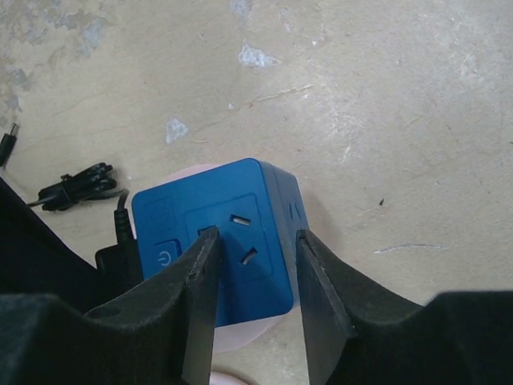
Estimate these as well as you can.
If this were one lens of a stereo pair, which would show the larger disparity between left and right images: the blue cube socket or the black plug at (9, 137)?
the blue cube socket
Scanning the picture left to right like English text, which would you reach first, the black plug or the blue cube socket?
the black plug
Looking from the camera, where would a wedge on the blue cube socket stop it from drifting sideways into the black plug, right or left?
left
